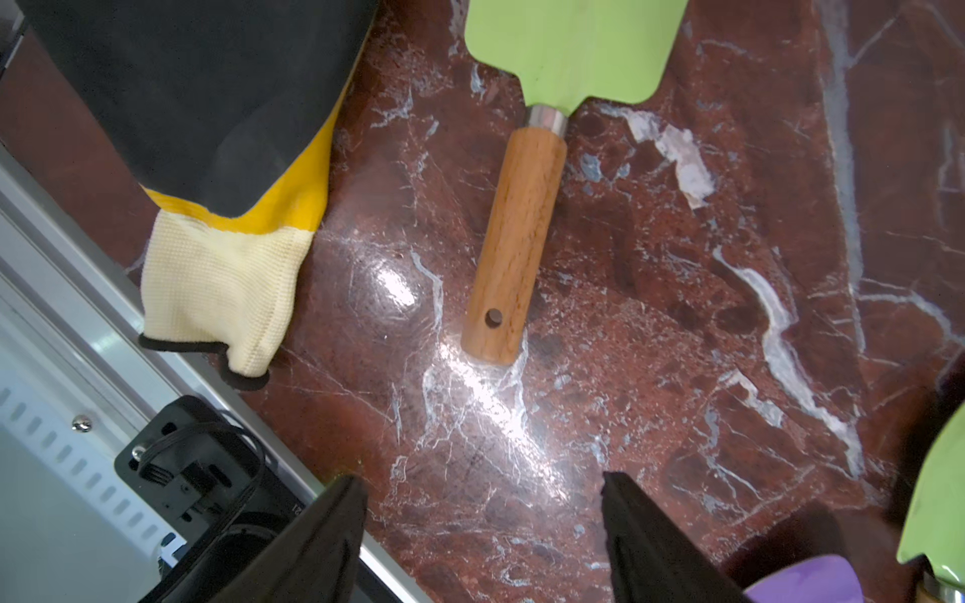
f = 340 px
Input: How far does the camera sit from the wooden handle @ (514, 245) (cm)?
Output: 11.9cm.
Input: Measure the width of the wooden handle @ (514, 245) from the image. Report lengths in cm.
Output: 2.1cm.
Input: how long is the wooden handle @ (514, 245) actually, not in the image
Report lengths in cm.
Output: 8.3cm.
